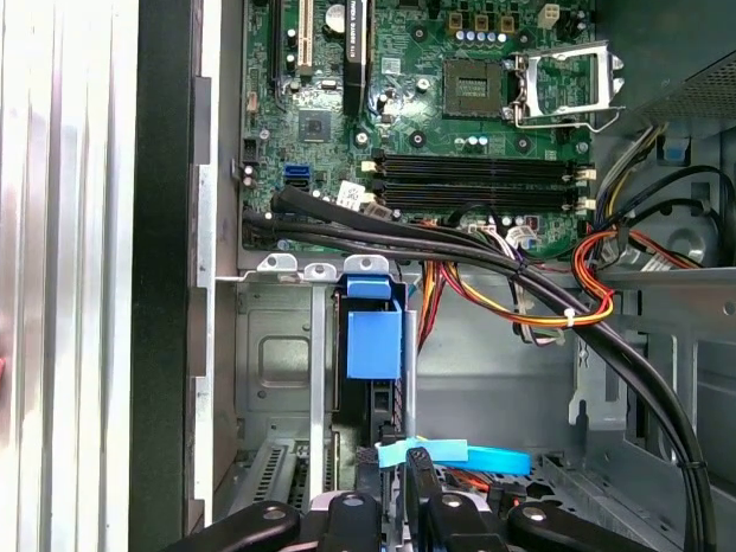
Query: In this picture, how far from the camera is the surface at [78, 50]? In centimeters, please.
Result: That's 33.0 cm.
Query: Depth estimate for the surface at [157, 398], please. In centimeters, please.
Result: About 15.9 cm.
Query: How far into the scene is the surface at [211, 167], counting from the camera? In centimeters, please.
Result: Roughly 17.0 cm.
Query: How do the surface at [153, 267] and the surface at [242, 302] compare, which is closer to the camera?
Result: It looks like the surface at [153, 267] is nearer.
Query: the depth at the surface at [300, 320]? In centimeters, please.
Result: It's about 33.2 cm away.
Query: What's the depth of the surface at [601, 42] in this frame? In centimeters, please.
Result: Approximately 31.2 cm.
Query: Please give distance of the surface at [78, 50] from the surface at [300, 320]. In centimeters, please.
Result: Roughly 24.8 cm.
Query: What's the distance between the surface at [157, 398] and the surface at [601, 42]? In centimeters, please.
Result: I'd say 33.9 cm.
